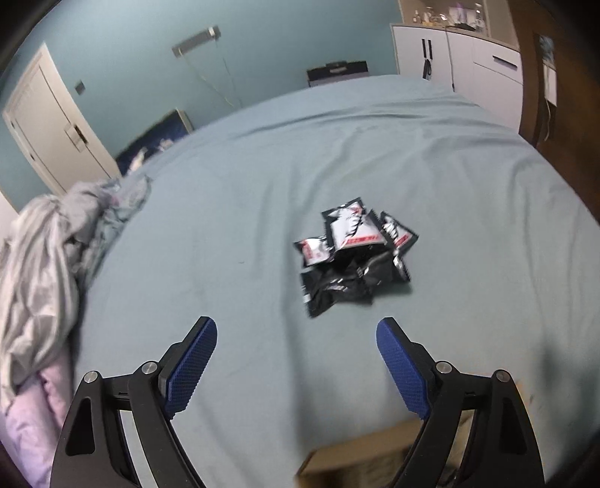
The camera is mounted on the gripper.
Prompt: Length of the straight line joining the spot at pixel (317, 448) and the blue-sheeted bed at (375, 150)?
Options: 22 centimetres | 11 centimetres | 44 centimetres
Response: 44 centimetres

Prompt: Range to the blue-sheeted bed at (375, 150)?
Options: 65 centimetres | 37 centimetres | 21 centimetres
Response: 37 centimetres

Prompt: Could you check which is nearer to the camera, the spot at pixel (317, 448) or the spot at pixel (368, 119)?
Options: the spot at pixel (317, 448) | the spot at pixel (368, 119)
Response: the spot at pixel (317, 448)

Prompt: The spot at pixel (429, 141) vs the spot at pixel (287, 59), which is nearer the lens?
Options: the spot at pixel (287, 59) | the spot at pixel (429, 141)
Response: the spot at pixel (429, 141)

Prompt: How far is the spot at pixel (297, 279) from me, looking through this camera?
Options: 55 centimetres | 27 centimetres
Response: 27 centimetres

